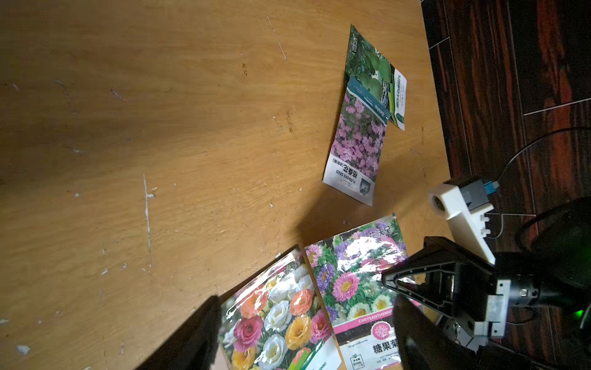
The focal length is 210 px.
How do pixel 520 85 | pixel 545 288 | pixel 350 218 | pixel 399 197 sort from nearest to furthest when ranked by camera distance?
pixel 545 288
pixel 350 218
pixel 399 197
pixel 520 85

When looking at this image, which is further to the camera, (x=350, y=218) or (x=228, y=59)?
(x=350, y=218)

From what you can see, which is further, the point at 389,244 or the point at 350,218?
the point at 350,218

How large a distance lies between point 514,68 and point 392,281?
0.561 m

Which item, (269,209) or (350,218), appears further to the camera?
(350,218)

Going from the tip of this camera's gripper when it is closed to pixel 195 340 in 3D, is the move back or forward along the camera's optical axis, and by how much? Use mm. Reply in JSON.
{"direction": "back", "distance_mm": 23}

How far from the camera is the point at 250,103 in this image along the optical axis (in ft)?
0.784

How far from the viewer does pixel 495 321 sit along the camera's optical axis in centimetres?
19.6

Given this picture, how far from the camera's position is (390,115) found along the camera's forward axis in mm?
408

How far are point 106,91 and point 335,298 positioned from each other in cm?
28.0

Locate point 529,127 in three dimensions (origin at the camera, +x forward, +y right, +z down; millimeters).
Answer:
(469, 514, -128)

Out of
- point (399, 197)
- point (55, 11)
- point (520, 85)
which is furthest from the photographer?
point (520, 85)

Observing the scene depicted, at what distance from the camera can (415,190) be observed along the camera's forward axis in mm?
456

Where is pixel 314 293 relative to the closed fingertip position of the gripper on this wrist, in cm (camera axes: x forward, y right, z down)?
(18.2, 1.5, 8.2)

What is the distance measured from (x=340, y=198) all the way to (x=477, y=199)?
16.1 cm

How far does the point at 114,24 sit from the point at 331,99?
24.7 centimetres

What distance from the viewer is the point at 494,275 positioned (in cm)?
19.9

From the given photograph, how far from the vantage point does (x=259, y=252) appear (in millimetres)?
236

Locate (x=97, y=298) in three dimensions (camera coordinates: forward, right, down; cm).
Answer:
(15.8, -15.7, 8.0)

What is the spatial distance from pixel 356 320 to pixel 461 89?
607 millimetres

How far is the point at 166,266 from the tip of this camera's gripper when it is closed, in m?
0.152

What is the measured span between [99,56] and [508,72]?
717mm

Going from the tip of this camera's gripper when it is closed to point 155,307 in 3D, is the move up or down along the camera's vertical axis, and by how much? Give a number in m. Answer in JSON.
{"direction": "down", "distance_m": 0.046}

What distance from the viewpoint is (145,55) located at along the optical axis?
18.2 centimetres

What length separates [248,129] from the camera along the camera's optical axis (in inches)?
9.27

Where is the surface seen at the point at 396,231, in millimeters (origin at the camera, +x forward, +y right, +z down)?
(241, 109, 47)

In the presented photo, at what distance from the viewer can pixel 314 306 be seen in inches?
10.92
